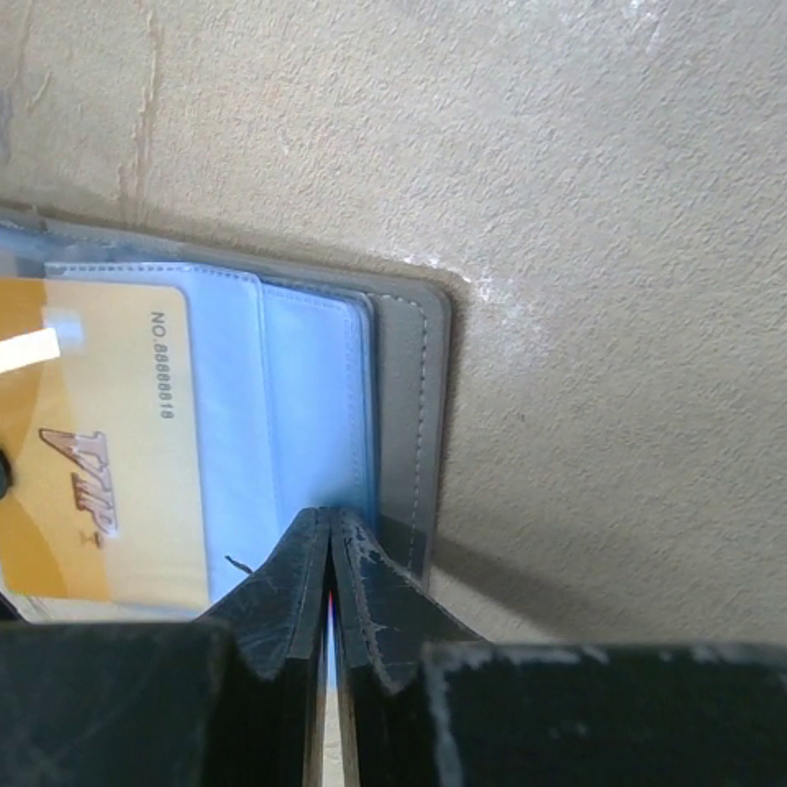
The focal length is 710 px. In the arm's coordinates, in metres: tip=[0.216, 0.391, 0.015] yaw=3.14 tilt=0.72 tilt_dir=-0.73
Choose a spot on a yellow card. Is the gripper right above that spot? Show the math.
Yellow card: at (71, 348)
Where the gripper would land: (356, 511)
Offset right in the picture ≈ -0.055 m
Offset up in the picture ≈ 0.035 m
Picture right, in the arm's axes = (cos(yaw), sin(yaw)) = (cos(3.14), sin(3.14)) = (-1.000, 0.002)
Picture up, in the arm's axes = (-sin(yaw), cos(yaw)) = (-0.002, -1.000)
Move = offset right × picture right + offset up × picture up = -0.055 × (-1.000, 0.002) + 0.035 × (-0.002, -1.000) = (0.055, -0.035) m
Target = tip + move = (0.216, 0.391) + (0.055, -0.035) = (0.271, 0.356) m
Length of the move = √(0.055² + (-0.035)²) = 0.065 m
Lined up (within 0.02 m)? 0.065 ≥ 0.02, so no
